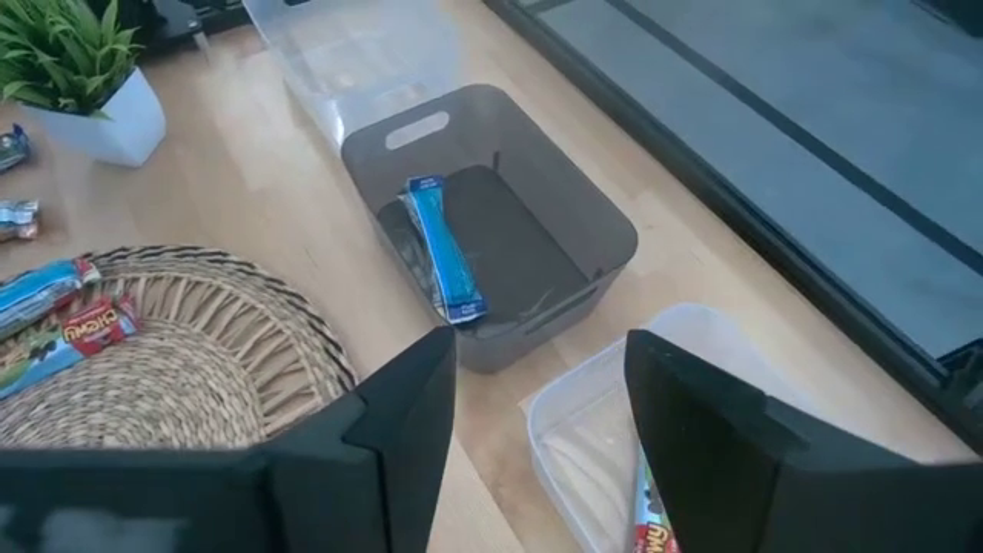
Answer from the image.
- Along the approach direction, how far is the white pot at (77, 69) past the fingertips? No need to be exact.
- Around 30 cm to go.
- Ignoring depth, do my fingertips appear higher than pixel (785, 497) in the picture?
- Yes.
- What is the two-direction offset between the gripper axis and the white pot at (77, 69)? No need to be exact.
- Aligning the claw with the white pot at (77, 69) in the gripper's own frame takes 32 cm to the left and 7 cm up.
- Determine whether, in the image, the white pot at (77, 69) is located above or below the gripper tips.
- The white pot at (77, 69) appears above the gripper tips in the image.
